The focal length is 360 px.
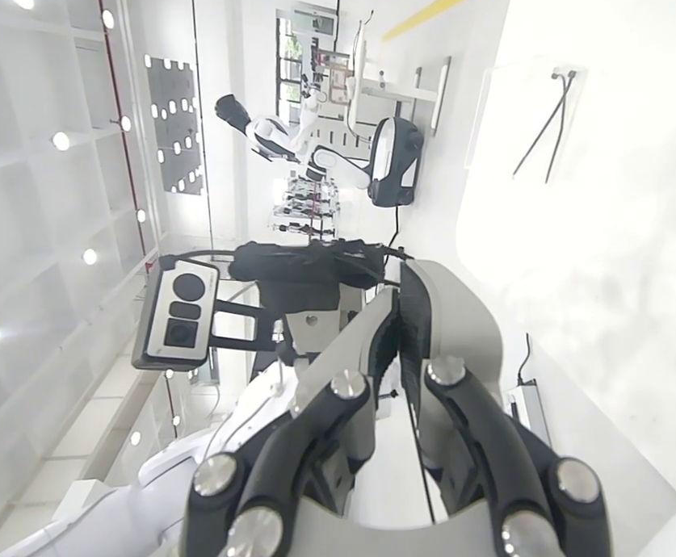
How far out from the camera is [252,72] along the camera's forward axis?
6.345 meters

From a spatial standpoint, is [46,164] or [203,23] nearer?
[46,164]

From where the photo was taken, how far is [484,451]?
0.219ft

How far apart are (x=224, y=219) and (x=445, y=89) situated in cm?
529.9

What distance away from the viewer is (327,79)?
2593mm

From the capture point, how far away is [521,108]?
32.5cm

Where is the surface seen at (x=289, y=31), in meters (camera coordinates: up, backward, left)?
(3.948, -6.008, 0.704)

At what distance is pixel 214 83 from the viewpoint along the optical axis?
643.8cm

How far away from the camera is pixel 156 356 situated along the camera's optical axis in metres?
0.224

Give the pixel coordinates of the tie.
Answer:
(418, 450)

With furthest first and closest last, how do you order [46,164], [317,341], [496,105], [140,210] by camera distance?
[140,210]
[46,164]
[496,105]
[317,341]

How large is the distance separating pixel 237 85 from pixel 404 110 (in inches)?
178.32

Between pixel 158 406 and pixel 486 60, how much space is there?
20.847 feet

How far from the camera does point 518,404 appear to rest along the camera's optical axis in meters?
1.237

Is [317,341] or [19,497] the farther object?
[19,497]

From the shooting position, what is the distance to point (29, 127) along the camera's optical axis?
503.7 centimetres

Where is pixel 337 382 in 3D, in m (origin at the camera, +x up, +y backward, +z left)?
(-0.025, -0.086, -0.001)

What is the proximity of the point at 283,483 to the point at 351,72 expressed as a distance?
280.4cm
